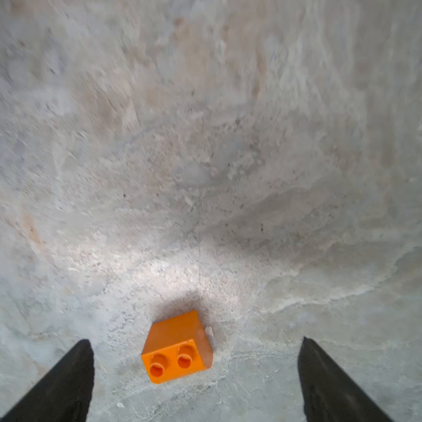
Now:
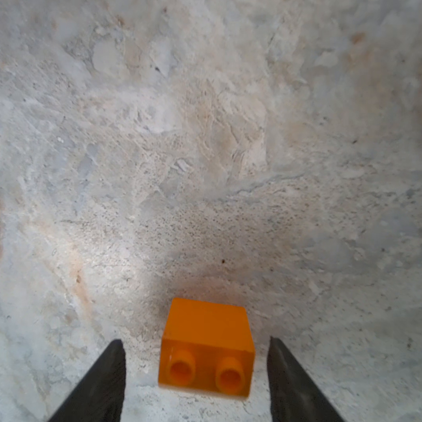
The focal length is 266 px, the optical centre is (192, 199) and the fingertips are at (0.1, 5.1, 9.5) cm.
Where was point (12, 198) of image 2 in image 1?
out of view
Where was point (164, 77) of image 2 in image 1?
[58, 75]
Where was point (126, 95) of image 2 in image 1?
[36, 93]
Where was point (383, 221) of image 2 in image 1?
[224, 145]
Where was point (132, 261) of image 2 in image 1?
[64, 208]
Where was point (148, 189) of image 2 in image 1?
[64, 156]
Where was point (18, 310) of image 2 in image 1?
out of view
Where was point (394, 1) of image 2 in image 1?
out of view
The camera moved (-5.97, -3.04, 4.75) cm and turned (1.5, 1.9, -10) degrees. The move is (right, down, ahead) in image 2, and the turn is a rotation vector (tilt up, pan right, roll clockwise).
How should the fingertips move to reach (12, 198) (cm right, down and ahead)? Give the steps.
In image 1: out of view, so can't triangulate
Estimated depth: about 11.7 cm
Right of the camera = (x - centre x) * depth / focal length = (12 - 192) * 11.7 / 266 = -7.9 cm
Down from the camera = (y - centre y) * depth / focal length = (198 - 199) * 11.7 / 266 = 0.0 cm
From the fingertips = (right, down, depth) - fingertips = (-7.9, 0.0, 11.7) - (0.1, 5.1, 9.5) = (-8.0, -5.1, 2.2) cm
Would the fingertips close on that exact spot? no
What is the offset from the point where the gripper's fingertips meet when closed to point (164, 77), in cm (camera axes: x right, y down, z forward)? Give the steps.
In image 1: (58, 75)
Lens distortion: small
Corrected for the turn = (58, 75) rotated by (-1.5, -1.9, 10) degrees = (72, 59)
Parallax in x = 72 - 164 = -92 px
Pixels from centre = 72 - 192 = -120 px
Depth = (focal length * move right - pixels from centre * move ahead) / parallax = (266 * (-5.97) - (-120) * 4.75) / (-92) = (-1588.02 - (-570)) / (-92) = -1018.02 / (-92) = 11.1 cm
Right of the camera: about -1.2 cm
Down from the camera: about -4.8 cm
From the fingertips = (right, down, depth) - fingertips = (-1.2, -4.8, 11.1) - (0.1, 5.1, 9.5) = (-1.3, -9.9, 1.6) cm
Would the fingertips close on that exact spot? no
